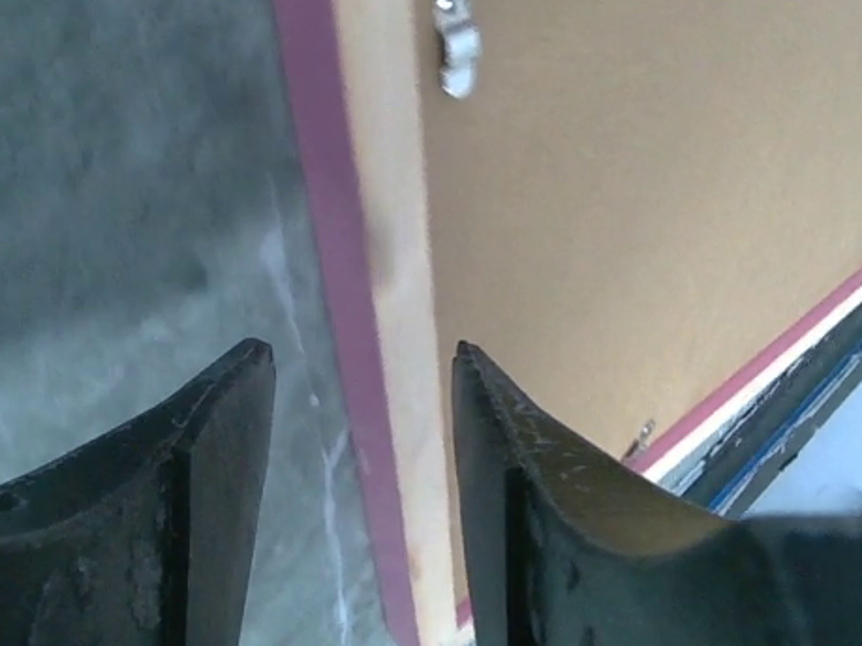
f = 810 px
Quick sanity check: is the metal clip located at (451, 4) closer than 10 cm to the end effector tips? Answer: Yes
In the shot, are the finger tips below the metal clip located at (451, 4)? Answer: Yes
